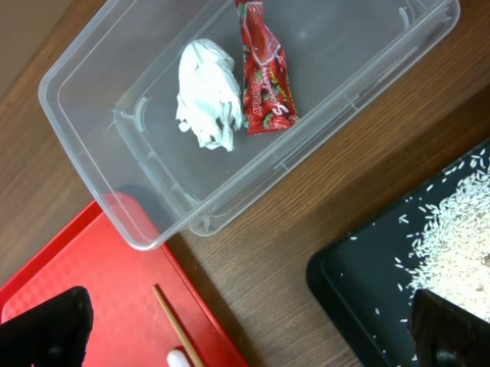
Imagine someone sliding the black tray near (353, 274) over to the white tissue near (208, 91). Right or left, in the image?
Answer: left
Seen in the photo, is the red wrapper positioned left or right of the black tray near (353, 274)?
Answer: left
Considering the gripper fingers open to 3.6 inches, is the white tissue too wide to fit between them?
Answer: No
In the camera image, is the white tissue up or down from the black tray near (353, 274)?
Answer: up
